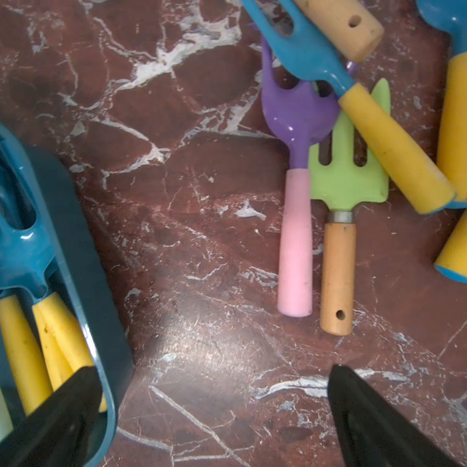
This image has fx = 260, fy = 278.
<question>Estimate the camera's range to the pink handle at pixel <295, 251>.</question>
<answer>19.7 cm.</answer>
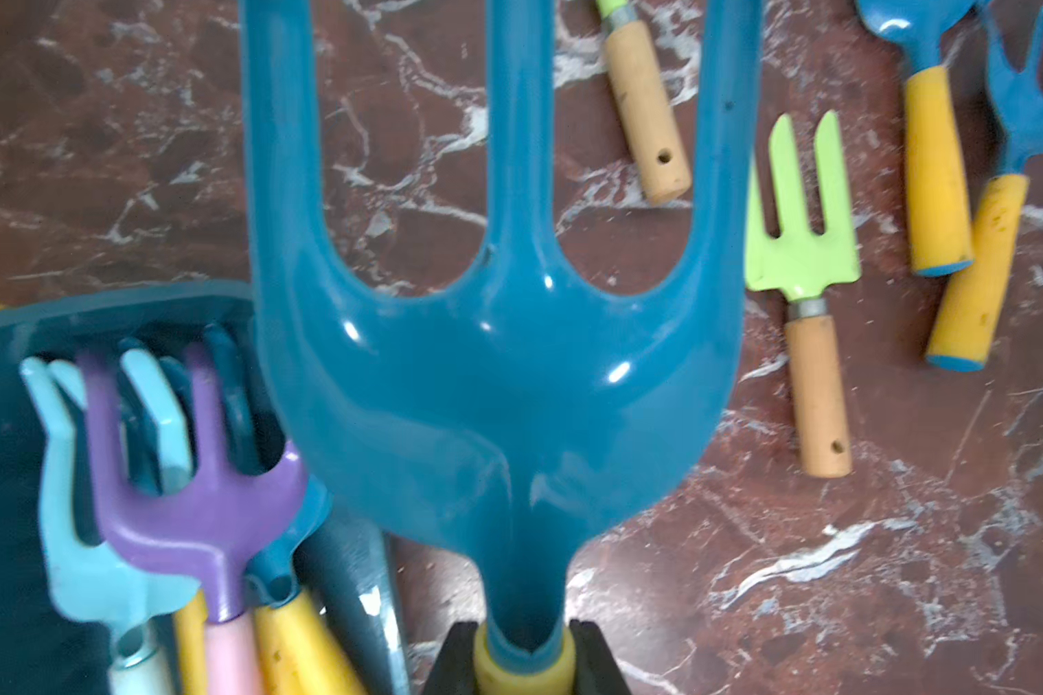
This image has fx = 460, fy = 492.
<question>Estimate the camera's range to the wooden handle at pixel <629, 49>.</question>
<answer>22.9 cm.</answer>
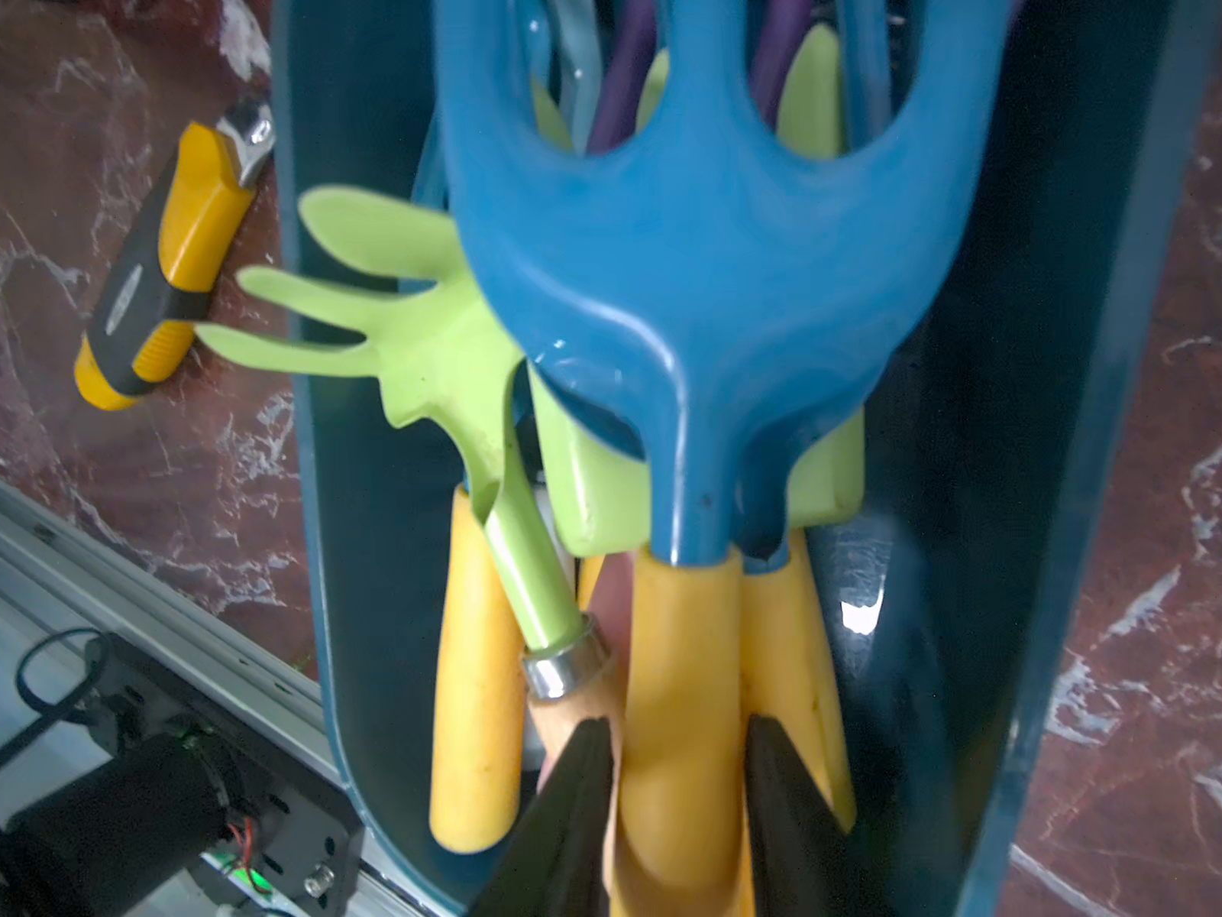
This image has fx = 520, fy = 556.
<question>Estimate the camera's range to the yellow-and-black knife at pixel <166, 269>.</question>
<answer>20.5 cm.</answer>
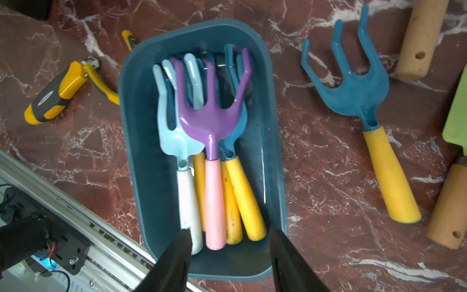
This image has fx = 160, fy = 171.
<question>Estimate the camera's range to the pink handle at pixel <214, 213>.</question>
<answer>19.4 cm.</answer>
